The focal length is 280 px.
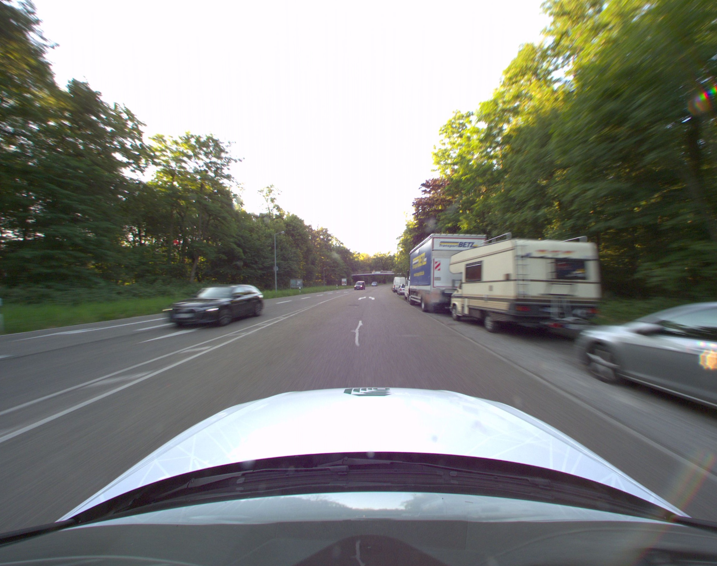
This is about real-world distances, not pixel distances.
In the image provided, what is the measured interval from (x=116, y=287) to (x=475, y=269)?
76.7 ft

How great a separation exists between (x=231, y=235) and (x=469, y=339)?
32.4 metres

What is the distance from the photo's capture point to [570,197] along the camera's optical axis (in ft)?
31.7

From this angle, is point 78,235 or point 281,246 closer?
point 78,235

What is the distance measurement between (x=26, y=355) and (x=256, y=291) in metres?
7.67

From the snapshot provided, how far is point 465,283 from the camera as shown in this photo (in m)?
10.3

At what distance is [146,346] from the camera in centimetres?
675

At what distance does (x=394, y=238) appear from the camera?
69377mm

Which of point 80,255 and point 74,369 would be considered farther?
point 80,255

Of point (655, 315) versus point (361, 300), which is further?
point (361, 300)

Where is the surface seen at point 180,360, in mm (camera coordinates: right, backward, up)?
(-3456, -5527, -1485)

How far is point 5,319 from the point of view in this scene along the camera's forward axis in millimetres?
9142

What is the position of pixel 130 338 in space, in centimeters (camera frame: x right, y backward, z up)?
(-613, -770, -149)

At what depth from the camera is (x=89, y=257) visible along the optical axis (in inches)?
761

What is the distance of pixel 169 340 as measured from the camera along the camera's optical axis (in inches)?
293

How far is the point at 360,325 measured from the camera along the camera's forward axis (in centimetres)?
999

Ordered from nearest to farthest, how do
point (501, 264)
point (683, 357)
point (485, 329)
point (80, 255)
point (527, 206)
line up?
point (683, 357)
point (501, 264)
point (485, 329)
point (527, 206)
point (80, 255)

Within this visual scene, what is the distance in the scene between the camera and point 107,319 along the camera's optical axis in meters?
12.0

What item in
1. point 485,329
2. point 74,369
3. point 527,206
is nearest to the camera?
point 74,369

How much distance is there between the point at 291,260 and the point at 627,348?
4852 centimetres

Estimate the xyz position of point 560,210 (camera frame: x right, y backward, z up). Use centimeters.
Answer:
(951, -1299, 337)

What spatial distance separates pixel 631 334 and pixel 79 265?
28.0 meters

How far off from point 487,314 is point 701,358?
19.0 feet
